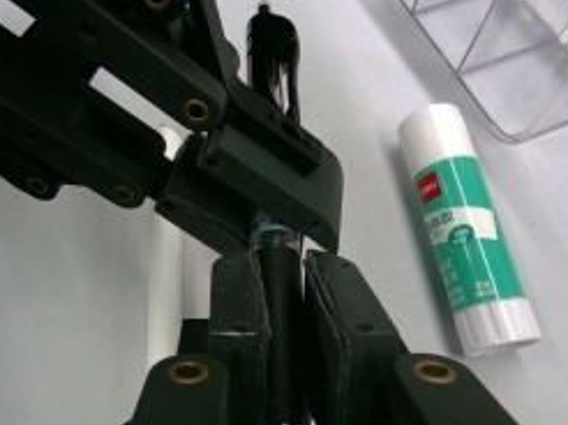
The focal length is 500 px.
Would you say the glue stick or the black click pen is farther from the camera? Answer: The glue stick
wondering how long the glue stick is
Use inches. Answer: About 3.7 inches
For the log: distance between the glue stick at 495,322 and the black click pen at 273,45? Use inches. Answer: About 4.5 inches
